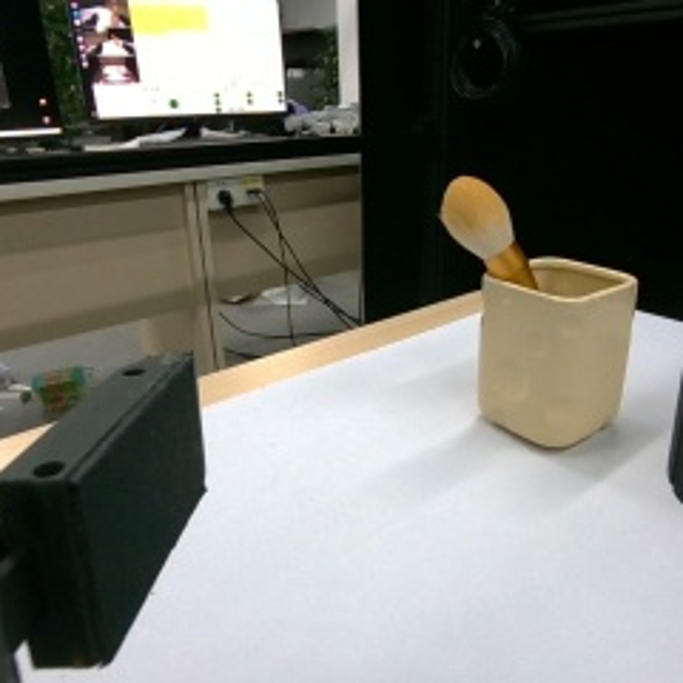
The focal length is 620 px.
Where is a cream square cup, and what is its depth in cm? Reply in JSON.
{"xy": [556, 348], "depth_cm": 38.5}
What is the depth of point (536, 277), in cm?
45.7
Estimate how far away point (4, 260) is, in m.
1.386
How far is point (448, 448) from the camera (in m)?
0.422
